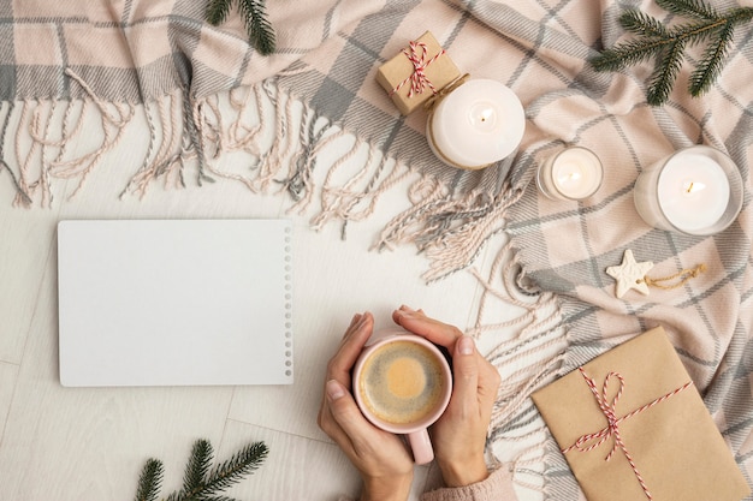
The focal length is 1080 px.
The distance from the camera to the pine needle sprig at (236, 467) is 95.5 centimetres.
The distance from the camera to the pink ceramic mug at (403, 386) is 90.1 centimetres.
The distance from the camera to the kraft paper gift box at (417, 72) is 95.2 centimetres.
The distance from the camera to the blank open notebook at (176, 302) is 96.4 centimetres.
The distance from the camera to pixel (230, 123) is 98.2 centimetres.
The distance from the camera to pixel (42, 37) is 96.0 centimetres.
